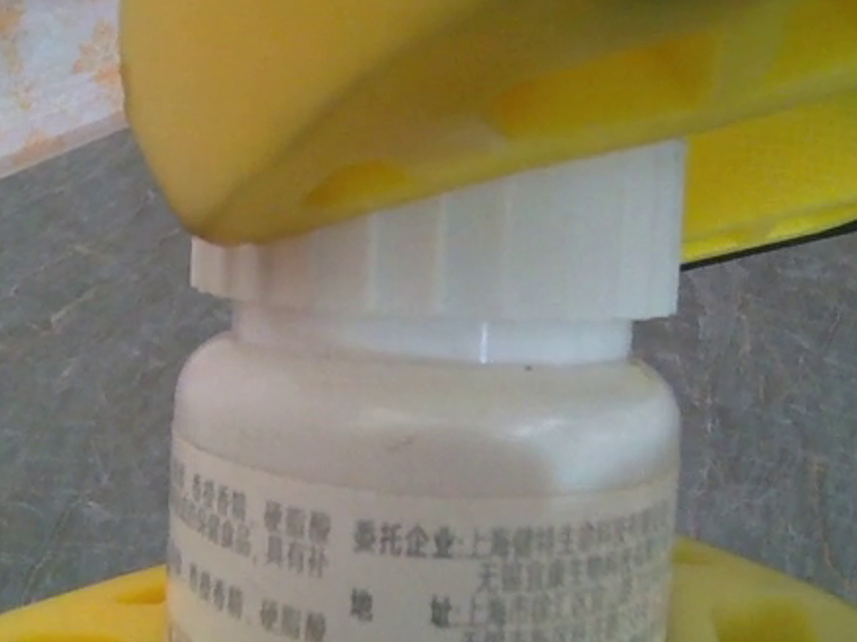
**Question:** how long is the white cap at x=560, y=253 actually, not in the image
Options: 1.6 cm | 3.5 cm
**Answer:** 3.5 cm

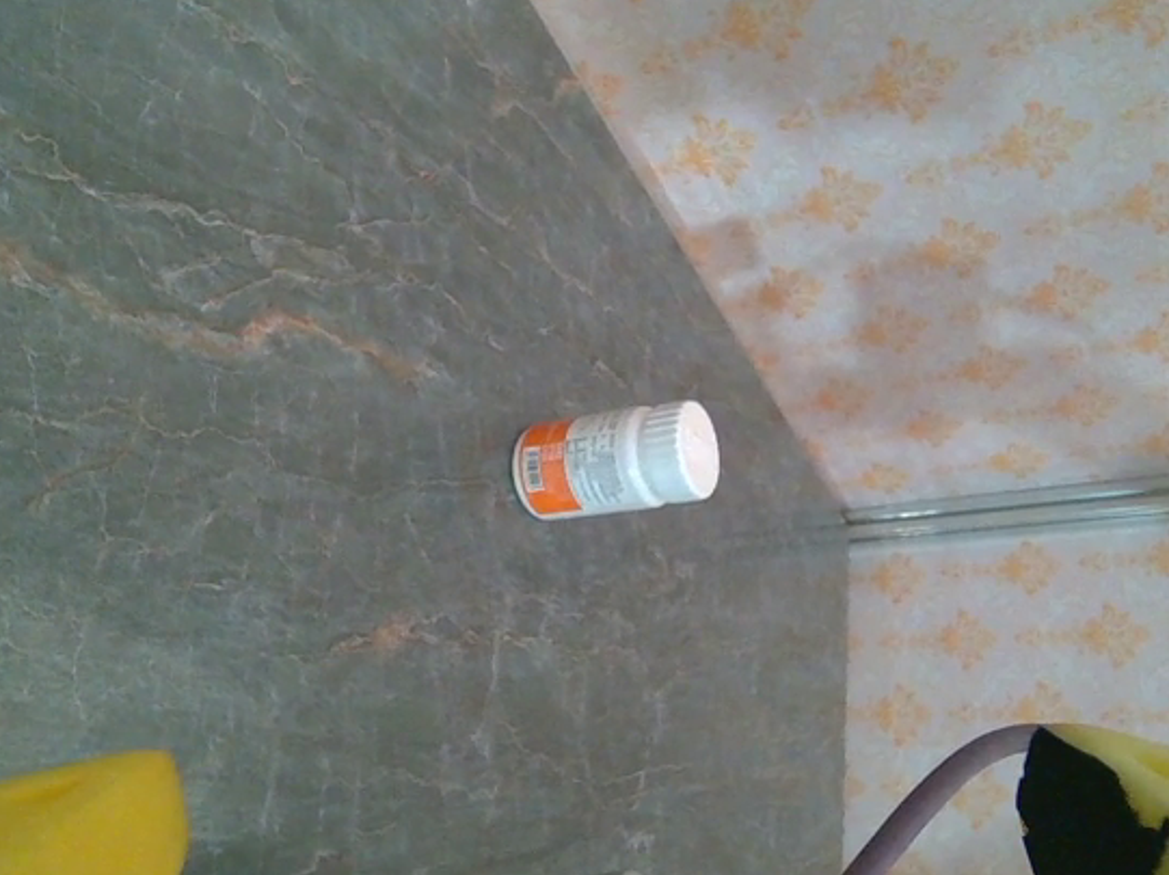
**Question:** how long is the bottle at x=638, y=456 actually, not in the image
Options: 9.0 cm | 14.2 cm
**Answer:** 9.0 cm

